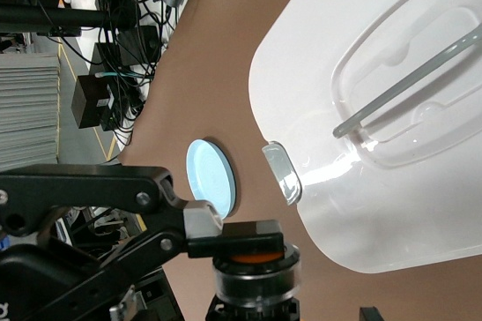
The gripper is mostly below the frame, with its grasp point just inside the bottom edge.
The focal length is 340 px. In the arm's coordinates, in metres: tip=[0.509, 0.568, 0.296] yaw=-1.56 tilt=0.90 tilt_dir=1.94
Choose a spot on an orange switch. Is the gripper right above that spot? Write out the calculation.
Orange switch: pixel (257, 281)
Where the gripper would land: (415, 219)
Gap right in the image ≈ -0.016 m
Gap up in the image ≈ 0.004 m
Image right, in the arm's axes = (cos(yaw), sin(yaw)) = (cos(-1.56), sin(-1.56)) = (0.011, -1.000)
Image up, in the arm's axes = (-sin(yaw), cos(yaw)) = (1.000, 0.011)
Move = gap right × image right + gap up × image up = -0.016 × (0.011, -1.000) + 0.004 × (1.000, 0.011) = (0.004, 0.016) m
Goal = tip + move = (0.509, 0.568) + (0.004, 0.016) = (0.513, 0.584) m
Length of the move = √(0.004² + 0.016²) = 0.016 m
Lined up (within 0.02 m)? 0.016 < 0.02, so yes
